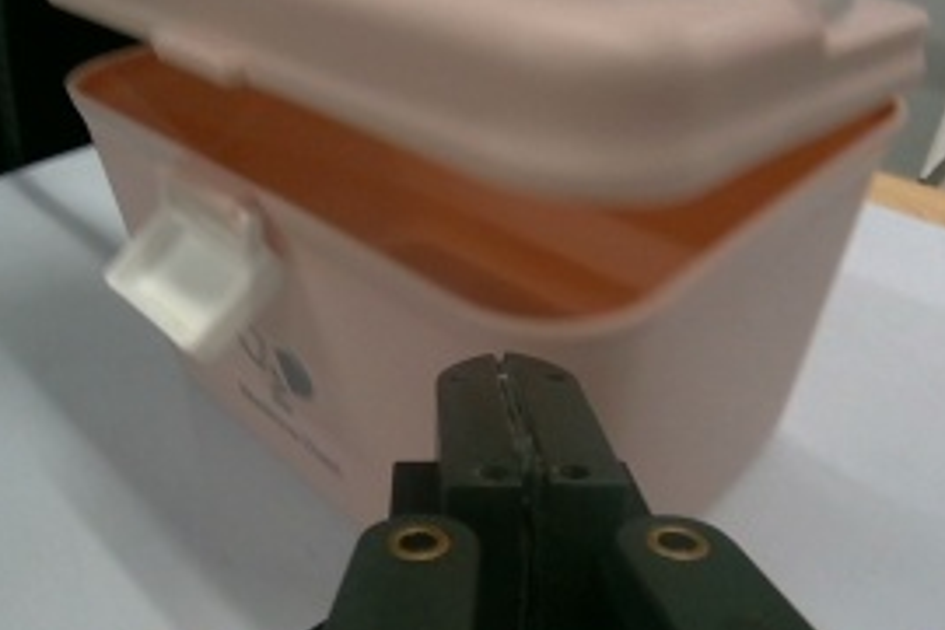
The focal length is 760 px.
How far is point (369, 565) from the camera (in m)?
0.067
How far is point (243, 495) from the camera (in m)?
0.275
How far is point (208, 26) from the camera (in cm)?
16.8
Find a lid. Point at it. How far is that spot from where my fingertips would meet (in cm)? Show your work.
Where the fingertips would meet: pixel (496, 417), depth ≈ 11.2 cm
Lid: pixel (600, 82), depth ≈ 11.5 cm
Forward = object depth - fingertip depth = 11.5 - 11.2 = 0.3 cm
Right of the fingertips ≈ 1.6 cm
Down from the fingertips ≈ -5.1 cm
Distance = sqrt(forward^2 + right^2 + down^2) = sqrt(0.3^2 + 1.6^2 + (-5.1)^2) = 5.4 cm
